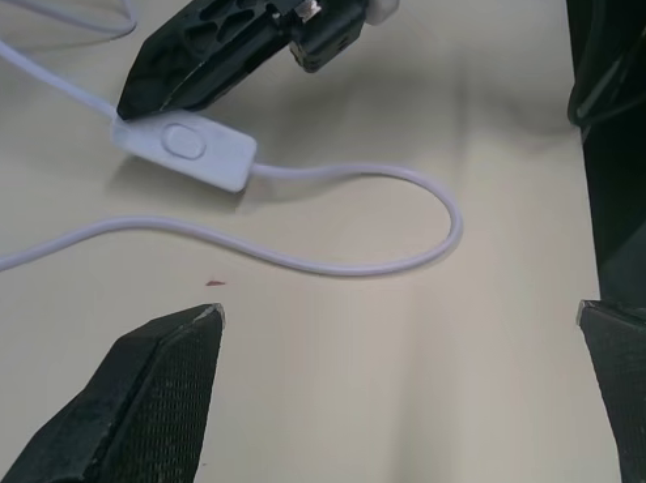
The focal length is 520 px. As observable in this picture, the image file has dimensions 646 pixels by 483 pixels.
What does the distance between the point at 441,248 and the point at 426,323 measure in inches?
1.78

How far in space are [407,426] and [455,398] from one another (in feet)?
0.085

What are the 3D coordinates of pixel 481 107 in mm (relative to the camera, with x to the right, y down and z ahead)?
(111, -93, 357)

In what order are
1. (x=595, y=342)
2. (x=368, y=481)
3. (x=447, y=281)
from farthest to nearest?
(x=447, y=281) > (x=368, y=481) > (x=595, y=342)

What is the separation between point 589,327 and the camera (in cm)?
9.5

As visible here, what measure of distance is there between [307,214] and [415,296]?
0.236 ft

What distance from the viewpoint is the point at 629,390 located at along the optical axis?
78 millimetres

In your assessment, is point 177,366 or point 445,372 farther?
point 445,372

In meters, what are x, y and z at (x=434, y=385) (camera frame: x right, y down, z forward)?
(0.048, 0.062, 0.214)

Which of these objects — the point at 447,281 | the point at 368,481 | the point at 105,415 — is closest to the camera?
the point at 105,415

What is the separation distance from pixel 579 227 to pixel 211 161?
0.672 feet

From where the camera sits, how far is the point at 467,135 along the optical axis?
33.5 centimetres

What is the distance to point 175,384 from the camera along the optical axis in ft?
0.258

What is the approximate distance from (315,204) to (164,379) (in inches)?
8.26

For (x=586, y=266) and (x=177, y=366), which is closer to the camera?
(x=177, y=366)

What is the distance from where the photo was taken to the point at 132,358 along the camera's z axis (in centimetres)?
7.4

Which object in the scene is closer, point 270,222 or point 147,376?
point 147,376

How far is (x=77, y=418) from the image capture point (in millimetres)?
65

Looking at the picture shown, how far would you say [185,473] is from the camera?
79mm

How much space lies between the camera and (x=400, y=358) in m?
0.222

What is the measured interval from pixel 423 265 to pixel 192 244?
0.373 feet

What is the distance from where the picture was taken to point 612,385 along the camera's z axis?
0.084 m

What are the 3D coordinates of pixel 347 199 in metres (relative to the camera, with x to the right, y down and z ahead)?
(0.014, -0.023, 0.284)
